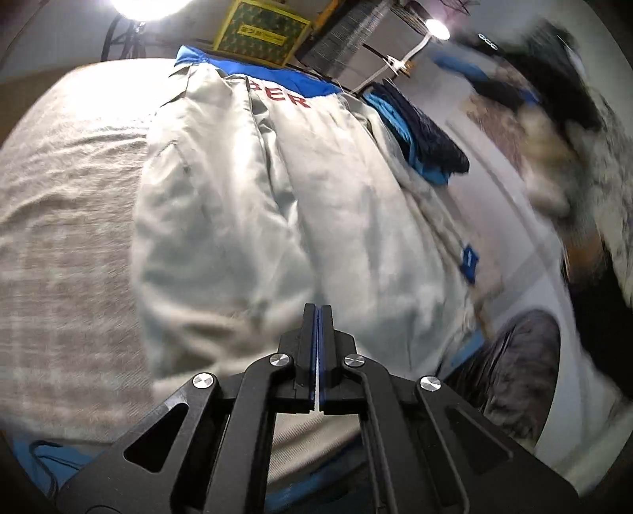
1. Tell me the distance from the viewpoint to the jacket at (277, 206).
Around 232 mm.
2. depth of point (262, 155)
Around 261 mm.
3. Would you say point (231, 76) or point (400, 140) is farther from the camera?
Point (400, 140).
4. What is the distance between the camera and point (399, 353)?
Around 224 mm.
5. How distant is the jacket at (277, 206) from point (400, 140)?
Around 522 mm.
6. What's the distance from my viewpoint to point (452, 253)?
Around 400 mm.
